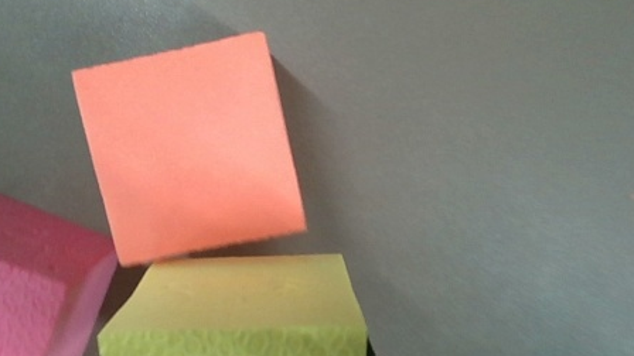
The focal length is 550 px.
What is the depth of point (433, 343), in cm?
23.0
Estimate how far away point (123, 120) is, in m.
0.166
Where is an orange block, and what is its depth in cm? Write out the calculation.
Pixel: (191, 150)
Edges: (168, 51), (211, 247)
Span in pixels = √((211 - 168)² + (247 - 51)²) = 201 px
Real span ≈ 6.1 cm
Distance = focal length · real span / span in pixels = 550 · 6.1 / 201 = 16.7 cm
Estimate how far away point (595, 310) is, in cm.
22.8
